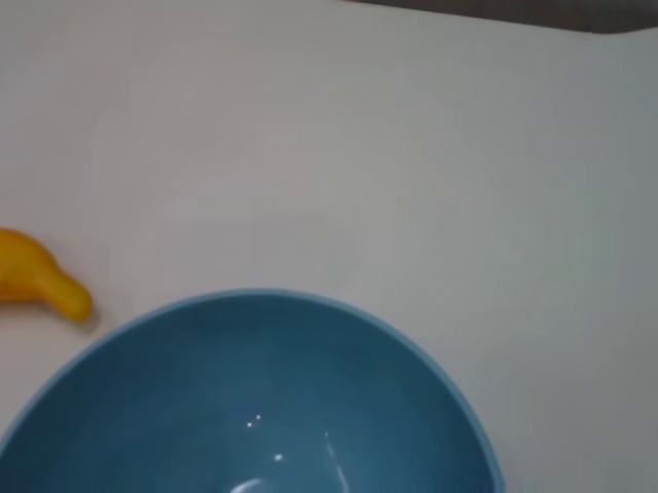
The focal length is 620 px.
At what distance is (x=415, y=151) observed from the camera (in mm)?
367

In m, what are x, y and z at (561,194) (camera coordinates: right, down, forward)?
(0.122, -0.029, 0.338)

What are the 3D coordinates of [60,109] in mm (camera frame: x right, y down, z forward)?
(-180, -91, 410)

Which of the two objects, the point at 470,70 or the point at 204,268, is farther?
the point at 470,70

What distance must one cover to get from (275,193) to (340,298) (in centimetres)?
8.3

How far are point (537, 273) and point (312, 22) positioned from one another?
0.270m

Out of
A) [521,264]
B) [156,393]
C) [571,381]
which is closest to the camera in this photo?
[156,393]

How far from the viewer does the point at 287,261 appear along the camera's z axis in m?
0.315

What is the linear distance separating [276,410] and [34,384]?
11.3cm

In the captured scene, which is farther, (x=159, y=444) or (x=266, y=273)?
(x=266, y=273)

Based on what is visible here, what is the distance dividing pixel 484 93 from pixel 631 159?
9.8 cm

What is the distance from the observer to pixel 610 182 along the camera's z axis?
34.3 cm

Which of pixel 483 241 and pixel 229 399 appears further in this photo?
pixel 483 241

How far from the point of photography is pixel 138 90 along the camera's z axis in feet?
1.379

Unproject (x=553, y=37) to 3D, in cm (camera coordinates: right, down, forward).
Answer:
(15.2, -14.7, 43.8)

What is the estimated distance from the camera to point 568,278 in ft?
0.987

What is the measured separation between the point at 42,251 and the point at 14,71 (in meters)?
0.223

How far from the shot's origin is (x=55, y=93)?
16.63 inches

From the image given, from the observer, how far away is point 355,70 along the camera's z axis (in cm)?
42.5

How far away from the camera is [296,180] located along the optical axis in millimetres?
355

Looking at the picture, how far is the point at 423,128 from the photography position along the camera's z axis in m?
0.381

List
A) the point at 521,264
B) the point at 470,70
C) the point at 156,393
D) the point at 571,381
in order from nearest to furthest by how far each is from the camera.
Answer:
the point at 156,393
the point at 571,381
the point at 521,264
the point at 470,70

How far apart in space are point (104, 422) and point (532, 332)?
182 millimetres
